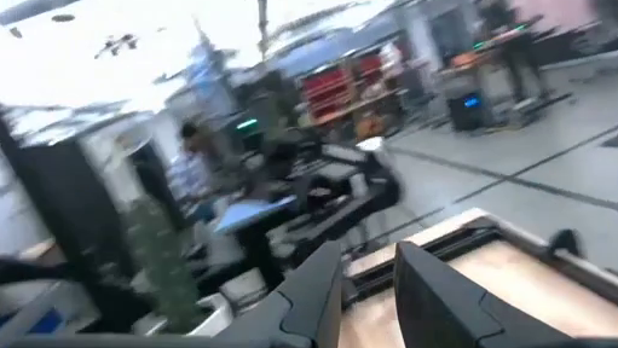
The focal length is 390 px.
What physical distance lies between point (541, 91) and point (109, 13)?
4.38 metres

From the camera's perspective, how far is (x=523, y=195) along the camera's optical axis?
267.3cm

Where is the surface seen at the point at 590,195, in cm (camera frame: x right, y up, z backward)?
(176.1, -13.1, -231.7)

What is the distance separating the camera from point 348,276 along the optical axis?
864 mm

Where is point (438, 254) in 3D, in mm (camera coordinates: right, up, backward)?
(274, -170, -803)

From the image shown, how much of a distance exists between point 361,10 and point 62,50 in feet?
9.76

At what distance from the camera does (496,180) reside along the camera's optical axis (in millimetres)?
3023

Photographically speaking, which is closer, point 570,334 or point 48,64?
point 570,334

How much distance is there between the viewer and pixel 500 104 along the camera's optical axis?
411.0cm

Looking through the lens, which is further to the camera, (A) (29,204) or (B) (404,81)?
(B) (404,81)

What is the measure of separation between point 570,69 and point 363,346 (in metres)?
4.91

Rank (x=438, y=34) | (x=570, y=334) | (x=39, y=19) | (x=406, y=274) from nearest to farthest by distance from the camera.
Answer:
(x=406, y=274) → (x=570, y=334) → (x=39, y=19) → (x=438, y=34)

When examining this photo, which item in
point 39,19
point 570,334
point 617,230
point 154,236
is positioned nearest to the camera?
point 570,334

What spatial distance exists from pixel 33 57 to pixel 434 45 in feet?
13.27

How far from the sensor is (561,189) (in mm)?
2514

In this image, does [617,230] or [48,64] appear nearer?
[617,230]

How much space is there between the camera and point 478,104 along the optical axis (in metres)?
4.22

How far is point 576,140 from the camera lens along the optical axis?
3.07m

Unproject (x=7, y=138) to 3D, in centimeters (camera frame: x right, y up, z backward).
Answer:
(-46.9, 5.5, -63.2)

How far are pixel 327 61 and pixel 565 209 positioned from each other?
2976mm

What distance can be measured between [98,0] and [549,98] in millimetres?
4507

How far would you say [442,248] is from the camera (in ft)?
2.76

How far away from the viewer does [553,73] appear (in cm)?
436.8
